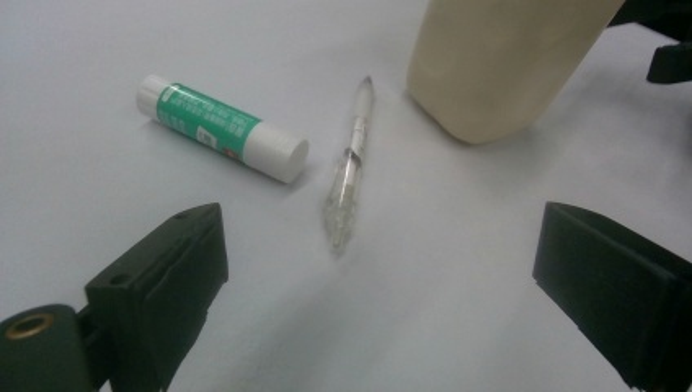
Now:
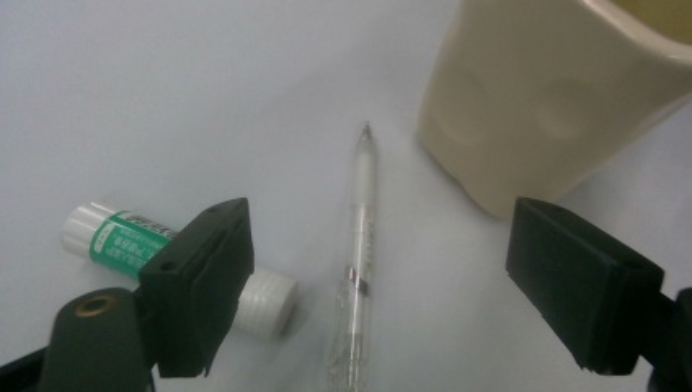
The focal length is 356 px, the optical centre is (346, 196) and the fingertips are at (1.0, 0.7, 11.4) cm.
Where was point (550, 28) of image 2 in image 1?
out of view
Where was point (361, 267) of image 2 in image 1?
[356, 148]
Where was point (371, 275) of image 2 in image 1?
[363, 157]
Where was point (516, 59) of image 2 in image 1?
out of view
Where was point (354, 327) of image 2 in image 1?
[347, 181]
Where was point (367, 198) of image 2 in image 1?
[364, 113]
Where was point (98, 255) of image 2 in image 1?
[164, 103]
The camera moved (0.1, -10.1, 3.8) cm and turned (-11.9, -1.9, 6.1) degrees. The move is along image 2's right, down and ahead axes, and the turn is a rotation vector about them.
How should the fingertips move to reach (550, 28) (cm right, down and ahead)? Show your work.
Match in image 1: out of view, so can't triangulate
Depth ≈ 10.3 cm
Right of the camera = (x − centre x) × depth ÷ focal length = (550 − 346) × 10.3 ÷ 356 = 5.9 cm
Down from the camera = (y − centre y) × depth ÷ focal length = (28 − 196) × 10.3 ÷ 356 = -4.9 cm
Offset = (right, down, depth) − fingertips = (5.9, -4.9, 10.3) − (1.0, 0.7, 11.4) = (4.9, -5.6, -1.1) cm
Between the fingers? no
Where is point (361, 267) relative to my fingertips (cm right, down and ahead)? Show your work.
Match in image 1: (356, 148)
Lens distortion: small
With the camera's turn undone = (356, 148) rotated by (11.9, 1.9, -6.1) degrees = (359, 68)
Disparity in y = 68 − 267 = -199 px
Pixels from centre = 68 − 196 = -128 px
Depth = (focal length × move down − pixels from centre × move ahead) ÷ disparity = (356 × (-10.1) − (-128) × 3.8) ÷ (-199) = (-3595.6 − (-486.4)) ÷ (-199) = -3109.2 ÷ (-199) = 15.6 cm
Right of the camera = (x − centre x) × depth ÷ focal length = (361 − 346) × 15.6 ÷ 356 = 0.7 cm
Down from the camera = (y − centre y) × depth ÷ focal length = (267 − 196) × 15.6 ÷ 356 = 3.1 cm
Offset = (right, down, depth) − fingertips = (0.7, 3.1, 15.6) − (1.0, 0.7, 11.4) = (-0.3, 2.4, 4.2) cm
Between the fingers? no
